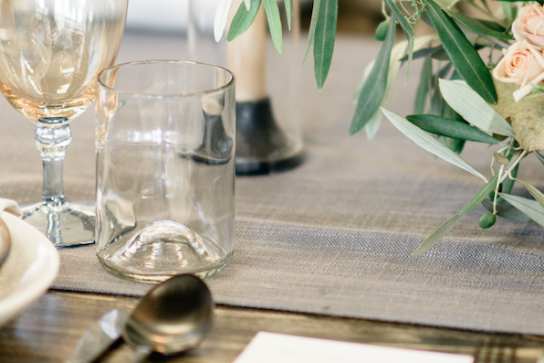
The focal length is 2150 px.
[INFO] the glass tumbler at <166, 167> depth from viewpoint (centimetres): 115.3
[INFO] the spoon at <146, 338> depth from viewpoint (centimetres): 106.6
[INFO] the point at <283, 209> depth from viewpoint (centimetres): 126.8
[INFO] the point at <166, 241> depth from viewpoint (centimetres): 117.1
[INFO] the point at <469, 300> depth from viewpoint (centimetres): 114.0
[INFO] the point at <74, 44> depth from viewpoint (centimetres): 118.8
